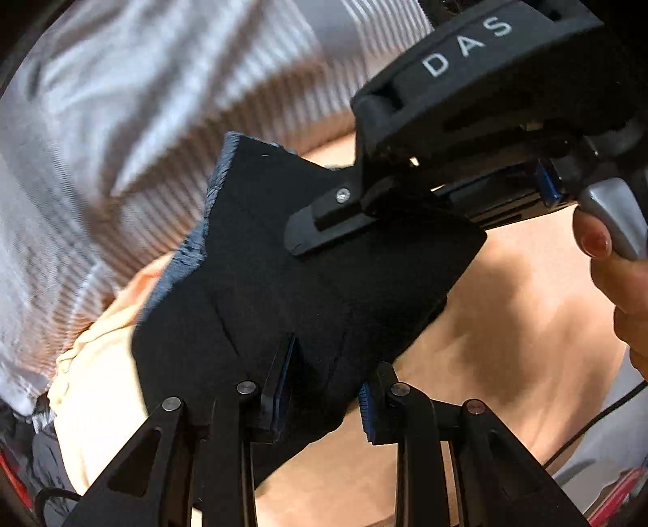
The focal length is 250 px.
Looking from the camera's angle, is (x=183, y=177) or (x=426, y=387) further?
(x=183, y=177)

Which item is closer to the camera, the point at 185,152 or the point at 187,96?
the point at 187,96

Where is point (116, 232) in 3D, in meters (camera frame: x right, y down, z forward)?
(-0.217, -0.049, 0.196)

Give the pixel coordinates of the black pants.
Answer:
[308,275]

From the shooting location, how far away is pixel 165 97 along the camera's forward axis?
0.135 metres

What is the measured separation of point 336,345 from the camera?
105 mm

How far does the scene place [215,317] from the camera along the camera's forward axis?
0.143 meters

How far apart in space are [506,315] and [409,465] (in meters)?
0.187

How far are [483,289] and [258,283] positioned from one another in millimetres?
179

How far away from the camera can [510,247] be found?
0.196 metres

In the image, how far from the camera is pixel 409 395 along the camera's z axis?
0.235 ft

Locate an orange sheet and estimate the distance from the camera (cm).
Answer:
(506,324), 16.6 cm

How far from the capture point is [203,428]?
0.205 ft

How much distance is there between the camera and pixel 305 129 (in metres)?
0.245

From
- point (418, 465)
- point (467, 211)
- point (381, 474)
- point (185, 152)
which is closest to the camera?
point (418, 465)

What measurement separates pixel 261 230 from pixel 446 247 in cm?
9.5

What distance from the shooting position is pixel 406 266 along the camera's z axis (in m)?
0.104

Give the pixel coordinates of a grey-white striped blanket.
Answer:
[121, 142]

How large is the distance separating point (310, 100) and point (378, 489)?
0.349 m

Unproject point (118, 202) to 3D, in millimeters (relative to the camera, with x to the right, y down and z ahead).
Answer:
(-200, -75, 178)
